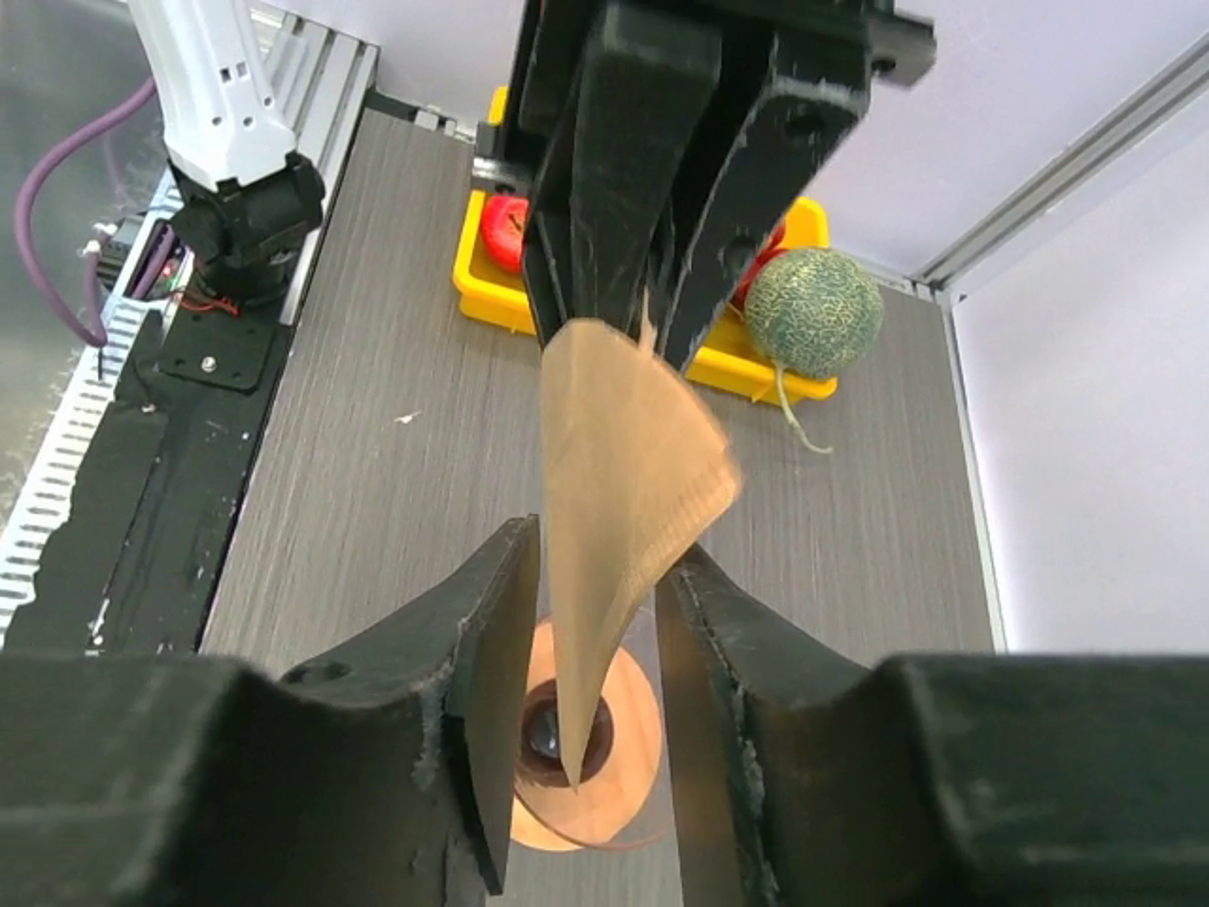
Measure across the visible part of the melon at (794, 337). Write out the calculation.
Physical span ≈ 10.0 cm
Edge pixels: (745, 317), (851, 362)
Span in pixels = √((851 - 745)² + (362 - 317)²) = 115 px
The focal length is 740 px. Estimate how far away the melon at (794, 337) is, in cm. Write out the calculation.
Depth = focal length · physical span / span in pixels = 740 · 10.0 / 115 = 64.3 cm
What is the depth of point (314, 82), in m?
0.699
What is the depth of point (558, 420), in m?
0.154
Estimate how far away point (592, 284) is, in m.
0.167
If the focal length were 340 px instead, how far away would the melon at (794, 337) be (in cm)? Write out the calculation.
Depth = focal length · physical span / span in pixels = 340 · 10.0 / 115 = 29.6 cm
